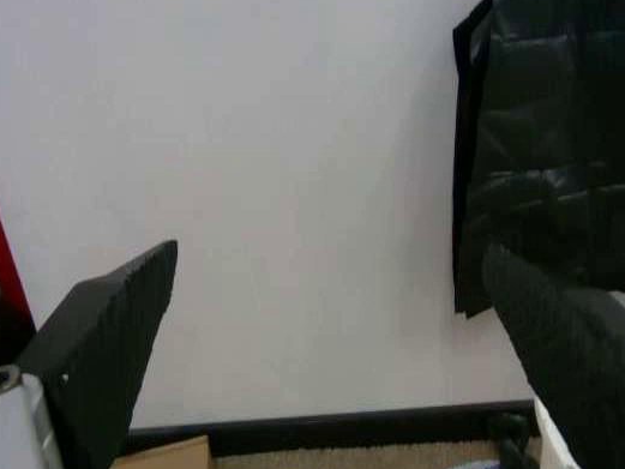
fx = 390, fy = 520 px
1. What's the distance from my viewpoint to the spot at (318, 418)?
about 21.6 in
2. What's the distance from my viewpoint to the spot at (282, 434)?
about 21.8 in
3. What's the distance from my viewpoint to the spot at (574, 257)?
about 18.9 in
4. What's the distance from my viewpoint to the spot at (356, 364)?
about 20.7 in
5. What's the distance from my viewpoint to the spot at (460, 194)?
about 18.0 in
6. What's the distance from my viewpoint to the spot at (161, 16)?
about 16.0 in
